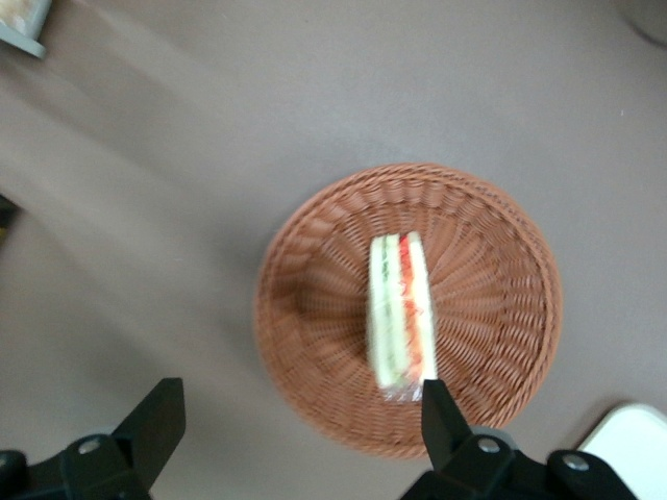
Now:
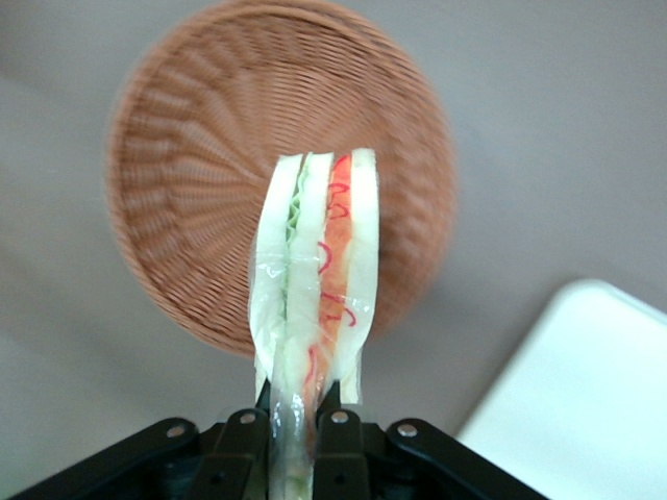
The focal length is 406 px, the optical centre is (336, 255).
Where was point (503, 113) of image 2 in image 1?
[585, 266]
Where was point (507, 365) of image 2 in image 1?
hidden
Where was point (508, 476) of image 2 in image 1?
on the gripper
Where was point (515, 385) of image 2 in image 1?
hidden
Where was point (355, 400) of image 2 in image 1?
moved
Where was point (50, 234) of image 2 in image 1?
[163, 315]
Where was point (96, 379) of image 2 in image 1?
[183, 452]
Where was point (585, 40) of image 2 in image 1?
[651, 222]
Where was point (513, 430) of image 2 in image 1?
out of view
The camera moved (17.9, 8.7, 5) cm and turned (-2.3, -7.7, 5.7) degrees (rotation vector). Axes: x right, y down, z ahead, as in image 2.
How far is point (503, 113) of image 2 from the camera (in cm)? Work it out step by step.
Match in image 1: (585, 266)
Lens distortion: small
Without the rotation = (585, 266) rotated by (2.3, 7.7, -5.7) degrees = (667, 220)
Parallax in x = 667 − 503 = 164 px
Pixels from centre = 667 − 336 = 331 px
Depth = (focal length × move right − pixels from centre × move ahead) ÷ parallax = (406 × 17.9 − 331 × 5) ÷ 164 = (7267.4 − 1655) ÷ 164 = 5612.4 ÷ 164 = 34.2 cm
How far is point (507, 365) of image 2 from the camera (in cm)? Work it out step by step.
Match in image 1: hidden, so can't triangulate
Estimated depth ≈ 38.2 cm
